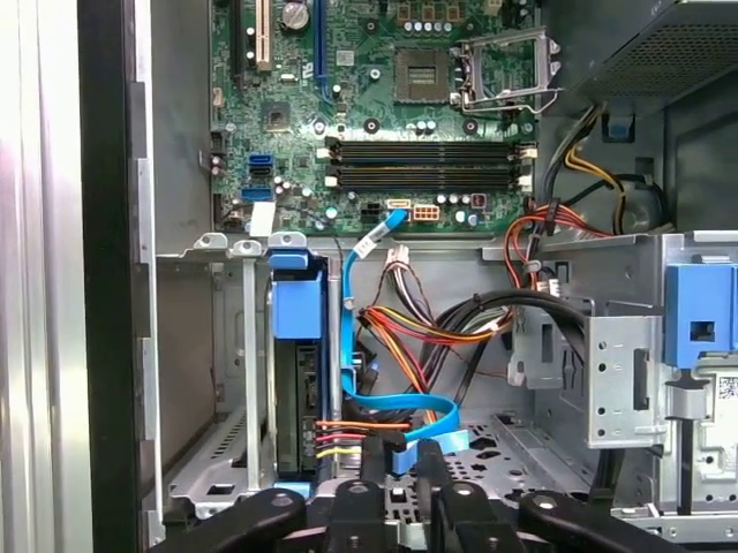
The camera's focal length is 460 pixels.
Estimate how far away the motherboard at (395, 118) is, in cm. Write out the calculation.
Physical span ≈ 24.9 cm
Edges: (212, 118), (535, 118)
Span in the image = 535 - 212 = 323 px
Distance from the camera = focal length × physical span / span in the image = 460 × 24.9 / 323 = 35.5 cm
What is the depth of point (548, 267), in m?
0.324
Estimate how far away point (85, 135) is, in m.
0.187
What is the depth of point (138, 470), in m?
0.194
